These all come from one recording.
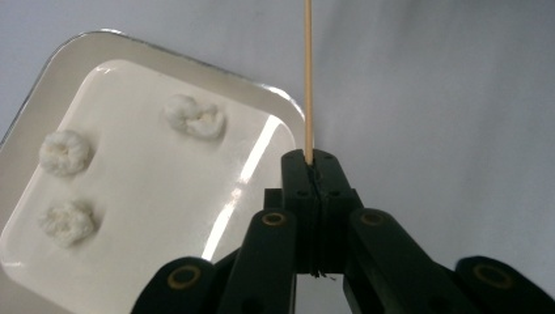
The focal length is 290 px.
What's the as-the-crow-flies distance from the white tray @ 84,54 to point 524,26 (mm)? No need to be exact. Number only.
241
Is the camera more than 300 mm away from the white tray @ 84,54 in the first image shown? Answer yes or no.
no
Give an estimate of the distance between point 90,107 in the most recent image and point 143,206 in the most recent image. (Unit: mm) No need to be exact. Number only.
66
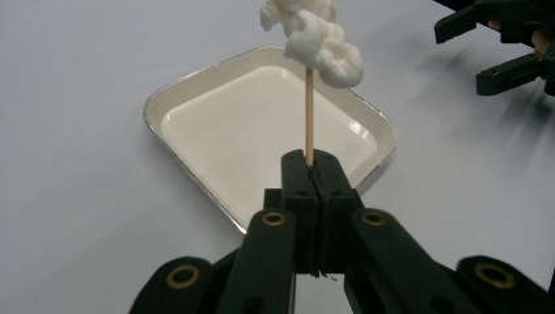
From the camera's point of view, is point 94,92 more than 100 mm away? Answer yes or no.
yes
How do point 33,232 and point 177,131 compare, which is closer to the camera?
point 33,232
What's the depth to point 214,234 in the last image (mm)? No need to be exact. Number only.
171
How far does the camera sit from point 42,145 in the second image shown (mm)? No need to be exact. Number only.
188
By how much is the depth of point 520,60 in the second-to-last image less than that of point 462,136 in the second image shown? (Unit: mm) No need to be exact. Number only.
113
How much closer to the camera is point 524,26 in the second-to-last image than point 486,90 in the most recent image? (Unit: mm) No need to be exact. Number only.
81
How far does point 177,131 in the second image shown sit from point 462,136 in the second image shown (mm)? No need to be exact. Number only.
251
